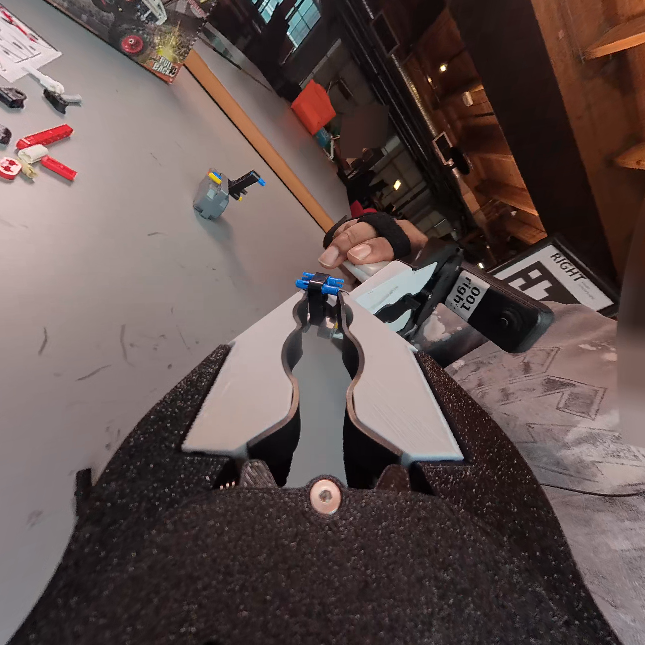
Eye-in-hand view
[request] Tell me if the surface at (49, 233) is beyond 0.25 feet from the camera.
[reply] yes
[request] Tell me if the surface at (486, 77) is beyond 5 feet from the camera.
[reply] yes
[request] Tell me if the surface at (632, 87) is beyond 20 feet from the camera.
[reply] no
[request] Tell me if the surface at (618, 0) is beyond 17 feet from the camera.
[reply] no
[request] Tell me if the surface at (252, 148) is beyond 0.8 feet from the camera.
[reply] yes
